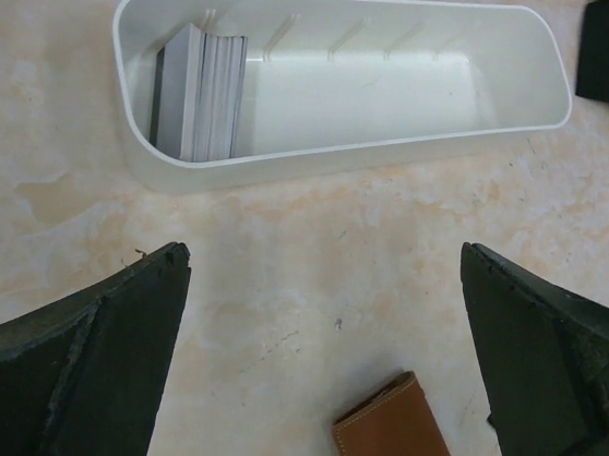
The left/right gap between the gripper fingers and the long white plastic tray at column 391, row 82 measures 0.057 meters right.
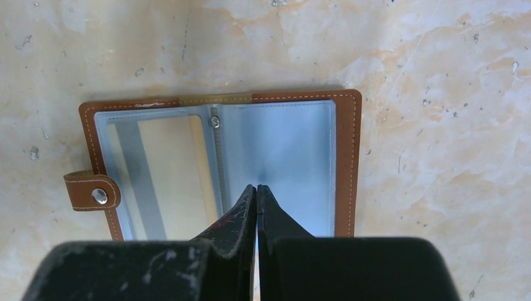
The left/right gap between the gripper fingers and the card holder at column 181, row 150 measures 0.045 meters left.
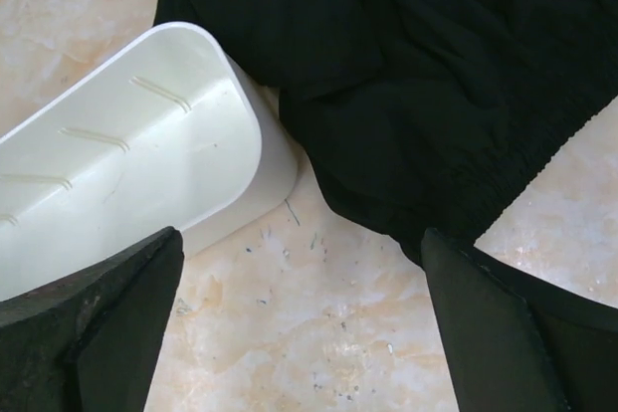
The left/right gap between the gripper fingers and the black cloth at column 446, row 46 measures 0.073 meters right.
